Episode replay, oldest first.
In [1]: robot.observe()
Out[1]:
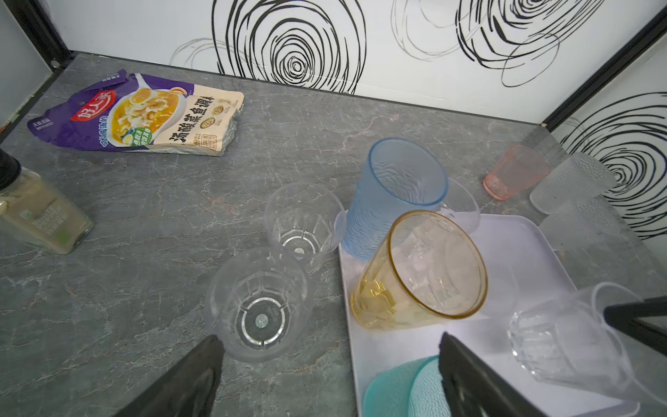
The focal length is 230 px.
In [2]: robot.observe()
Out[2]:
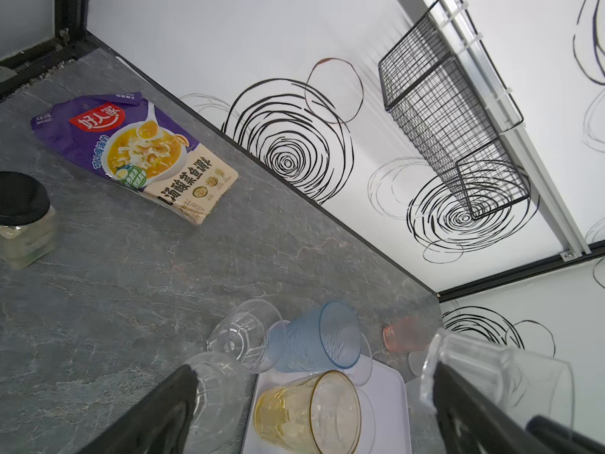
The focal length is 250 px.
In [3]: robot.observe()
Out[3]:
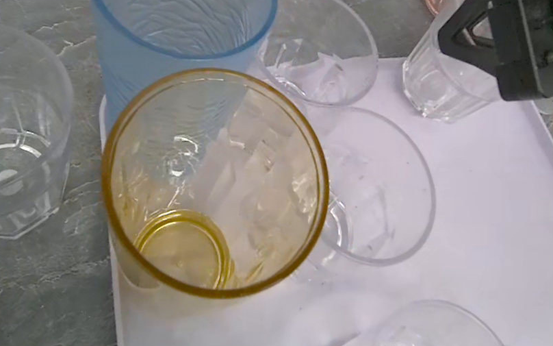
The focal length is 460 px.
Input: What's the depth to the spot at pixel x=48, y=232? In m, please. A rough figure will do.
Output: 0.28
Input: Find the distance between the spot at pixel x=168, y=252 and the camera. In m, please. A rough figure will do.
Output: 0.29
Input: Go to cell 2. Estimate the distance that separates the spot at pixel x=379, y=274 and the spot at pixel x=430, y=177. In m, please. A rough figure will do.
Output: 0.28
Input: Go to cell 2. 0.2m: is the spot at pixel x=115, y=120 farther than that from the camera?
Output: yes
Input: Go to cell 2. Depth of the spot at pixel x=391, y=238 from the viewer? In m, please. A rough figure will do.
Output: 0.78
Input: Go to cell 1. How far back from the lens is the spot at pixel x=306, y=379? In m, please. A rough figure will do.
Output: 0.24
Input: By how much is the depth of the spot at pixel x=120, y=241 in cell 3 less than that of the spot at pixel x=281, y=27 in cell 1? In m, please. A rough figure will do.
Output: 0.31
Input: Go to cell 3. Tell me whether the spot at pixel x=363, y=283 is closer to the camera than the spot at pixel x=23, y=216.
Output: no
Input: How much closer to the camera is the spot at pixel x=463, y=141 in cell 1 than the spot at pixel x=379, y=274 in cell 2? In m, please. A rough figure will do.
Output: 0.18
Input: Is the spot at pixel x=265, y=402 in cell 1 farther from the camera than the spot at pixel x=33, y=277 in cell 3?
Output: no
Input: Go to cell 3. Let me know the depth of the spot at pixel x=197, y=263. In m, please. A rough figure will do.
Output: 0.29
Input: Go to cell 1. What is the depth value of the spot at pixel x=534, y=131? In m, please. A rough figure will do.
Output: 0.65
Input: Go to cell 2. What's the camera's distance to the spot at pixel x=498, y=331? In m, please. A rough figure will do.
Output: 0.77
